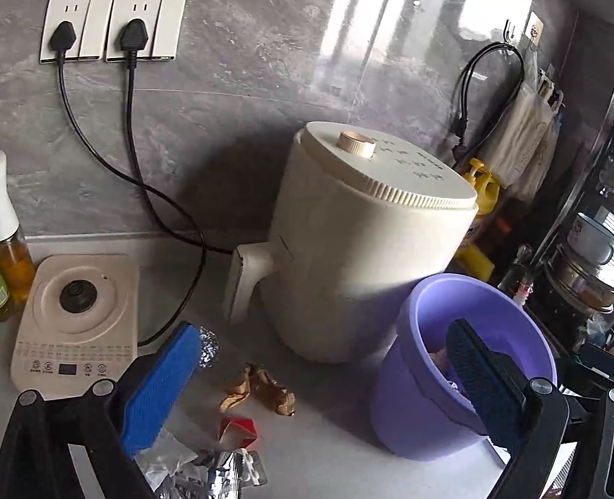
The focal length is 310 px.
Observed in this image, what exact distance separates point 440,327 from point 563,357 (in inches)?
17.13

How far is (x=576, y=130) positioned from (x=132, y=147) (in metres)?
0.921

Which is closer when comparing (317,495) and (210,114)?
(317,495)

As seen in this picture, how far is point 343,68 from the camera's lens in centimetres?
37.2

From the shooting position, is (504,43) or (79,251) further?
(504,43)

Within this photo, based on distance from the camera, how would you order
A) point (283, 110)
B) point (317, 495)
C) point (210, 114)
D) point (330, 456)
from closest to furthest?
point (317, 495)
point (330, 456)
point (210, 114)
point (283, 110)

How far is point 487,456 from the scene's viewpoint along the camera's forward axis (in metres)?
0.300

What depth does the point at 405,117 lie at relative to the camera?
46.3cm

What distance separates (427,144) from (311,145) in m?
0.324

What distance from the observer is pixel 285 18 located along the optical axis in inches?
11.81

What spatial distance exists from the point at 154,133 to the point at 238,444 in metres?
0.372

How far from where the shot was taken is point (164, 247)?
17.04 inches

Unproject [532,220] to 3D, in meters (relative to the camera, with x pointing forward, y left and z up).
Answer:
(0.629, -0.567, 0.067)

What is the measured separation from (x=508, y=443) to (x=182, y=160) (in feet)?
1.380

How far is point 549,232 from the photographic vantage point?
602 mm

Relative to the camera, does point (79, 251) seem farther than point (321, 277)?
Yes

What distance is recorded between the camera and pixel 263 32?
0.304 metres

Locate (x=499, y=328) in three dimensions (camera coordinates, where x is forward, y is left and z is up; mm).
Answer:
(326, -239, -102)

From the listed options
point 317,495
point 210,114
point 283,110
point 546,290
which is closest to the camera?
point 317,495

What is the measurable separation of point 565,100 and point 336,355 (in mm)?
820

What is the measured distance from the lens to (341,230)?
0.273 metres

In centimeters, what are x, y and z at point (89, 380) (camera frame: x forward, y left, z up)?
(24.8, 23.1, -14.1)

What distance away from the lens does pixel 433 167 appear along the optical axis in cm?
33.6
